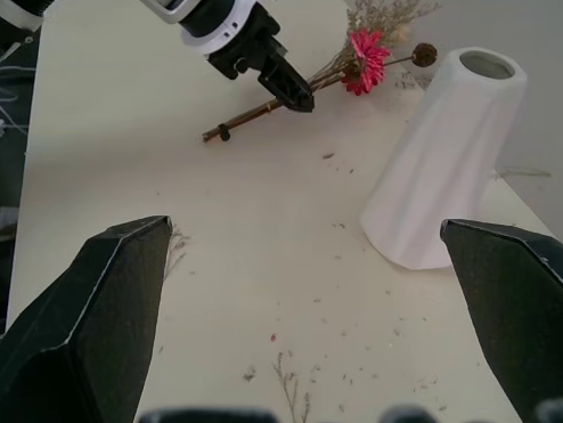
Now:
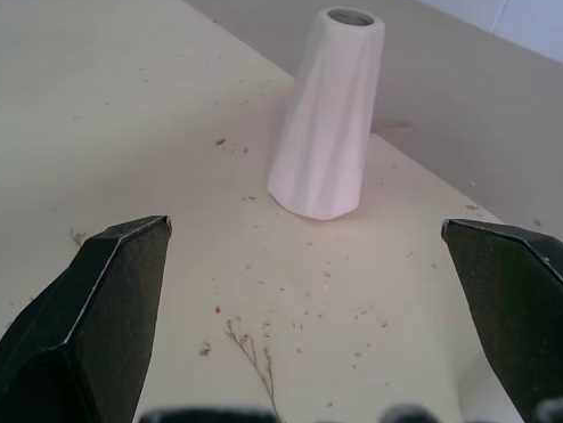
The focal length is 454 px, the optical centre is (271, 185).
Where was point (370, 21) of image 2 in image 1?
[511, 71]
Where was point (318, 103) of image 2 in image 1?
[428, 151]
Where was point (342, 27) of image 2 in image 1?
[471, 77]
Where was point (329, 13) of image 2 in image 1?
[463, 55]
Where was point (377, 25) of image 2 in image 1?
[517, 78]
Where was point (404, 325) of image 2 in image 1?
[466, 416]
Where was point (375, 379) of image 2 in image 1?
out of view
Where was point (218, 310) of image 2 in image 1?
[273, 338]
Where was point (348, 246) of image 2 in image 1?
[430, 306]
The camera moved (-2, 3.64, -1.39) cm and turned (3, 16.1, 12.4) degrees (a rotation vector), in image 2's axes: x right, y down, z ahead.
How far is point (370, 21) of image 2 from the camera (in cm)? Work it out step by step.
In image 1: (511, 71)
Lens distortion: small
Corrected for the turn = (511, 71) rotated by (-3, -16.1, -12.4) degrees = (341, 74)
Disparity in y = 74 - 21 = 53 px
Pixels from centre = 74 - 185 = -111 px
Depth = (focal length * move down - pixels from centre * move ahead) / disparity = (454 * 3.64 - (-111) * (-1.39)) / 53 = (1652.56 - 154.29) / 53 = 1498.27 / 53 = 28.3 cm
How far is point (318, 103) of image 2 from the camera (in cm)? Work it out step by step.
In image 1: (428, 151)
Lens distortion: small
Corrected for the turn = (428, 151) rotated by (-3, -16.1, -12.4) degrees = (288, 158)
Disparity in y = 158 - 103 = 55 px
Pixels from centre = 158 - 185 = -27 px
Depth = (focal length * move down - pixels from centre * move ahead) / disparity = (454 * 3.64 - (-27) * (-1.39)) / 55 = (1652.56 - 37.53) / 55 = 1615.03 / 55 = 29.4 cm
